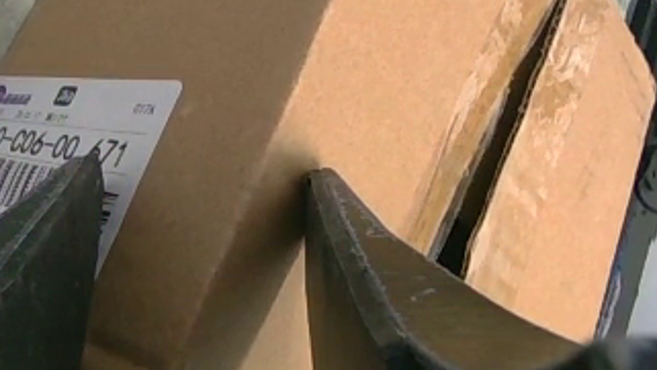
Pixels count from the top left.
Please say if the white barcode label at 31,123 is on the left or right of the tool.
left
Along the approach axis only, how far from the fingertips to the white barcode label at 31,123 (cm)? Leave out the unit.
3.0
